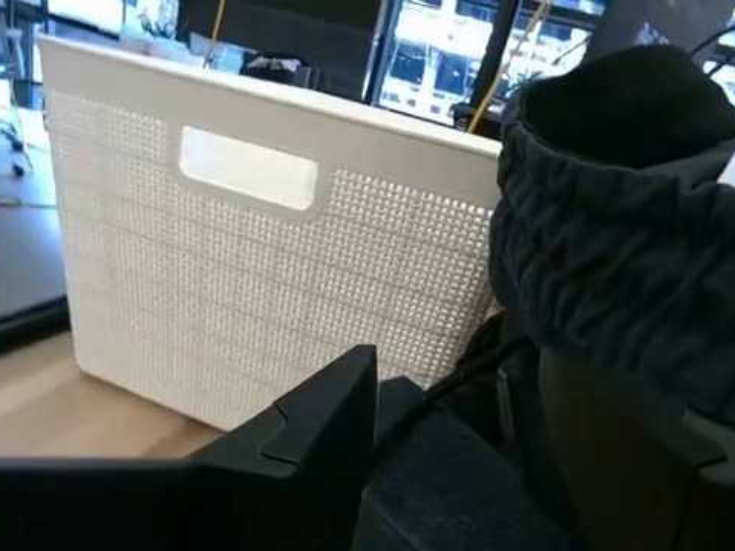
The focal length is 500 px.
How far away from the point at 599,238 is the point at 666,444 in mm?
70

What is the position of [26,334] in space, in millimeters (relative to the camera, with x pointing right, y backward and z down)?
(-263, -399, 46)

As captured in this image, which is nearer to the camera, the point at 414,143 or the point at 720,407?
the point at 720,407

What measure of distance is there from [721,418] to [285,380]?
0.832ft

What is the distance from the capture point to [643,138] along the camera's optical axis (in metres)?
0.162

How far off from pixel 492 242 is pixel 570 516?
8.7cm

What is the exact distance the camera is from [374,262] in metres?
0.267

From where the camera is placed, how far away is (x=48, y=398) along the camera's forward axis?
1.135 ft

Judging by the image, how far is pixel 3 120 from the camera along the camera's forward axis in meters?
3.796

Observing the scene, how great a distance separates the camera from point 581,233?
121 mm

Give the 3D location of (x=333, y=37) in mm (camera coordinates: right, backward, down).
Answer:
(-217, -3232, -1542)

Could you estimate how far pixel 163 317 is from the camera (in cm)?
33.3

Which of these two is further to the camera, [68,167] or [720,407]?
[68,167]

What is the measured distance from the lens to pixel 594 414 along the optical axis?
7.5 centimetres

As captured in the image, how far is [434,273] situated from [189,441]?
0.205 metres

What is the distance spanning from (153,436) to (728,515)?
346mm

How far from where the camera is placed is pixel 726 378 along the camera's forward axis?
0.313 feet

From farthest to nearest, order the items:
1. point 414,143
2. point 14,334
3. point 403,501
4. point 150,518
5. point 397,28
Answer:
point 397,28
point 14,334
point 414,143
point 403,501
point 150,518

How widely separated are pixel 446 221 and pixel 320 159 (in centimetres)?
7.2

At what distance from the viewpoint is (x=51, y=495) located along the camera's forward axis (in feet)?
0.122

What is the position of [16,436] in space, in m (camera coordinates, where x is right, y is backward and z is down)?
(-0.211, -0.311, 0.098)

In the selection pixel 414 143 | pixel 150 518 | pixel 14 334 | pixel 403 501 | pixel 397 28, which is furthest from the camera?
pixel 397 28

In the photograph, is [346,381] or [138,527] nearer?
[138,527]
